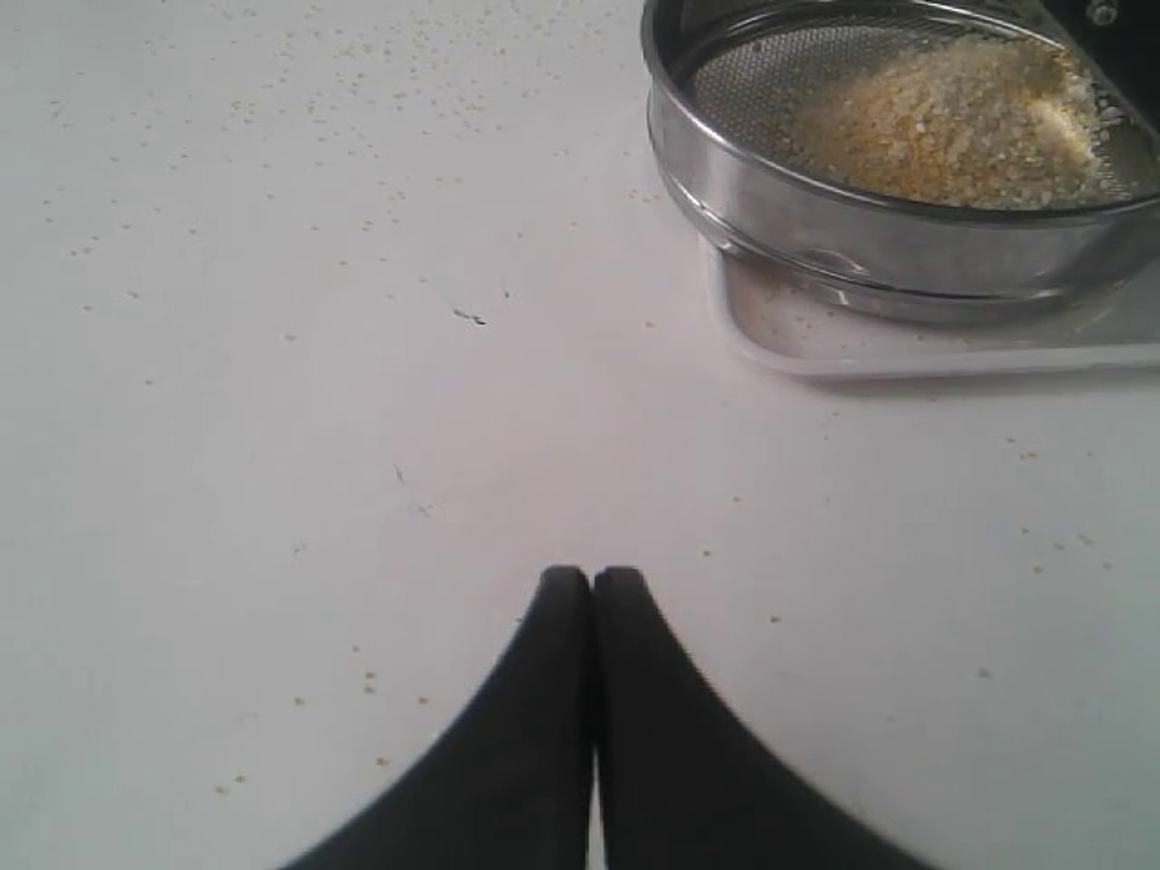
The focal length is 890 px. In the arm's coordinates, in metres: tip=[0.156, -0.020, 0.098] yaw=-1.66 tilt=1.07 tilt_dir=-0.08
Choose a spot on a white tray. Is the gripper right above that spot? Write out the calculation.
White tray: at (780, 327)
Going straight down, the gripper lands at: (591, 853)
Offset right in the picture ≈ 0.067 m
Offset up in the picture ≈ 0.165 m
Picture right, in the arm's axes = (cos(yaw), sin(yaw)) = (cos(-1.66), sin(-1.66)) = (-0.089, -0.996)
Picture up, in the arm's axes = (-sin(yaw), cos(yaw)) = (0.996, -0.089)
Move = offset right × picture right + offset up × picture up = 0.067 × (-0.089, -0.996) + 0.165 × (0.996, -0.089) = (0.158, -0.081) m
Goal = tip + move = (0.156, -0.020) + (0.158, -0.081) = (0.314, -0.101) m
Distance to move = √(0.158² + (-0.081)²) = 0.178 m
Lined up (within 0.02 m)? 0.178 ≥ 0.02, so no
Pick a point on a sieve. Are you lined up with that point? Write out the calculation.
Sieve: at (734, 64)
Going straight down, the gripper lands at: (591, 853)
Offset right in the picture ≈ 0.064 m
Offset up in the picture ≈ 0.305 m
Picture right, in the arm's axes = (cos(yaw), sin(yaw)) = (cos(-1.66), sin(-1.66)) = (-0.089, -0.996)
Picture up, in the arm's axes = (-sin(yaw), cos(yaw)) = (0.996, -0.089)
Move = offset right × picture right + offset up × picture up = 0.064 × (-0.089, -0.996) + 0.305 × (0.996, -0.089) = (0.298, -0.091) m
Goal = tip + move = (0.156, -0.020) + (0.298, -0.091) = (0.454, -0.111) m
Distance to move = √(0.298² + (-0.091)²) = 0.312 m
Lined up (within 0.02 m)? 0.312 ≥ 0.02, so no
